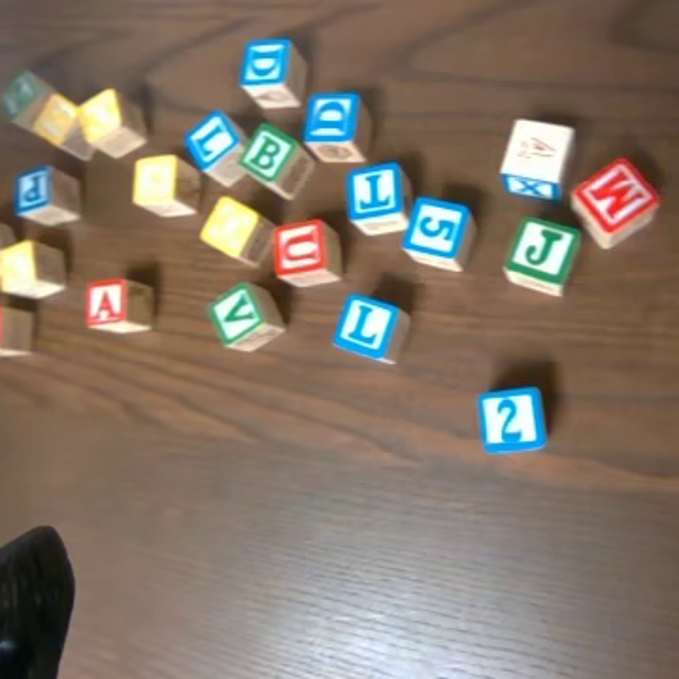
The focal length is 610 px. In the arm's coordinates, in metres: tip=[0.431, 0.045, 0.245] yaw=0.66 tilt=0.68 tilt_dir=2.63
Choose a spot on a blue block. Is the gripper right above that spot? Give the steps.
Blue block: pixel (510, 408)
Spot straight below the gripper: (503, 486)
Offset right in the picture ≈ 0.008 m
Offset up in the picture ≈ 0.039 m
Picture right, in the arm's axes = (cos(yaw), sin(yaw)) = (cos(0.66), sin(0.66)) = (0.790, 0.613)
Picture up, in the arm's axes = (-sin(yaw), cos(yaw)) = (-0.613, 0.790)
Move = offset right × picture right + offset up × picture up = 0.008 × (0.790, 0.613) + 0.039 × (-0.613, 0.790) = (-0.018, 0.036) m
Goal = tip + move = (0.431, 0.045) + (-0.018, 0.036) = (0.413, 0.081) m
Length of the move = √((-0.018)² + 0.036²) = 0.040 m
Lined up (within 0.02 m)? 0.040 ≥ 0.02, so no
